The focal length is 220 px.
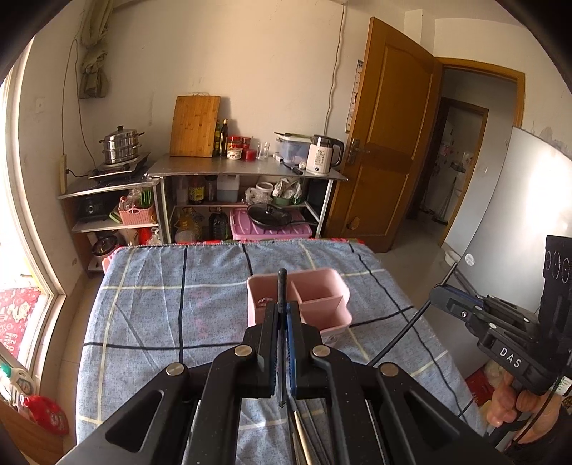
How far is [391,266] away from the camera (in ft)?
6.189

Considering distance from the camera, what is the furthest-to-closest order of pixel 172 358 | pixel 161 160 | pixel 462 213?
pixel 462 213 → pixel 161 160 → pixel 172 358

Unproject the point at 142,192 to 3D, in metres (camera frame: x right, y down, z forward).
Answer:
(-0.828, -0.343, 1.070)

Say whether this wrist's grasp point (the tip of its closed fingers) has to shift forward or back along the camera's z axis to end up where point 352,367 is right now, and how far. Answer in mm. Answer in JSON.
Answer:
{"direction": "back", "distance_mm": 62}

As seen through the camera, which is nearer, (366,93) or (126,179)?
(126,179)

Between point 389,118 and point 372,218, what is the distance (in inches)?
33.03

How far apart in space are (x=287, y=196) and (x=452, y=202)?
131.73 inches

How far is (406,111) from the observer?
118.9cm

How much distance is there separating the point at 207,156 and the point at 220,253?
1.067 meters

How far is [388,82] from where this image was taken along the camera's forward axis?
3.380 ft

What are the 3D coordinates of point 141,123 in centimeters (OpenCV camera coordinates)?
(-99.4, -88.7, 110.7)

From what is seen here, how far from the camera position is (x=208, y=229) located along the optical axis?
1626mm

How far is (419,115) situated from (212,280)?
1.809 metres

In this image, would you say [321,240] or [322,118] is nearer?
[321,240]

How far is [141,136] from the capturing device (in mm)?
1158

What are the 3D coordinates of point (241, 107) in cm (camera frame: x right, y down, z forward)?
(-29.0, -99.7, 127.7)

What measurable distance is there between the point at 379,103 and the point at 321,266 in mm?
1278

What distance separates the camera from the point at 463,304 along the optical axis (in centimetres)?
13.3

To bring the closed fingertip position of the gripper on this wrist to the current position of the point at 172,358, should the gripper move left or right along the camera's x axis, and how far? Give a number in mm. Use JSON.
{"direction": "left", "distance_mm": 192}

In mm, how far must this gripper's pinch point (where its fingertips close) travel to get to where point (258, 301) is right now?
207

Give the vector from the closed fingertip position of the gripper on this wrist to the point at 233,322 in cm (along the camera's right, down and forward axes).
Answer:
(-9.7, 10.4, 27.0)

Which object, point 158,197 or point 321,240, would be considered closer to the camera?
point 321,240

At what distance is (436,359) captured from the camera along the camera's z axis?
361mm

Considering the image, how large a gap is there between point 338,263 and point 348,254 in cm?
6.6

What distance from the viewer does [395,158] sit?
1429mm

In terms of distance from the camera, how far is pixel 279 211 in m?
1.460

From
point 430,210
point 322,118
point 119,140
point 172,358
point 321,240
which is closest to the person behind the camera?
point 172,358
